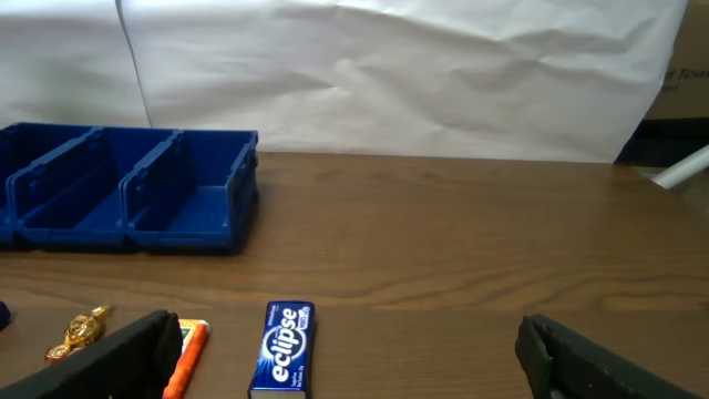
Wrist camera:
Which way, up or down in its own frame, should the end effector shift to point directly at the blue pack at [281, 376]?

down

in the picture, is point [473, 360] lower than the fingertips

yes

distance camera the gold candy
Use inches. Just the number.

10.8

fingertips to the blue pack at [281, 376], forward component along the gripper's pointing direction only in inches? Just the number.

3.2

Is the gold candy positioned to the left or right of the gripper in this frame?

left

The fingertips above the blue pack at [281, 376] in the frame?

yes

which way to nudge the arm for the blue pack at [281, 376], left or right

left

